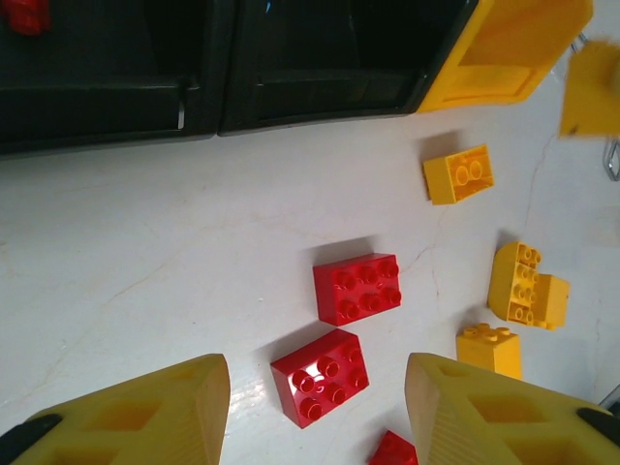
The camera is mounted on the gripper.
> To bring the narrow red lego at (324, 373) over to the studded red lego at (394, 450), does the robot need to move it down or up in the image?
down
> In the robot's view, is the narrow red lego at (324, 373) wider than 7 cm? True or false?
False.
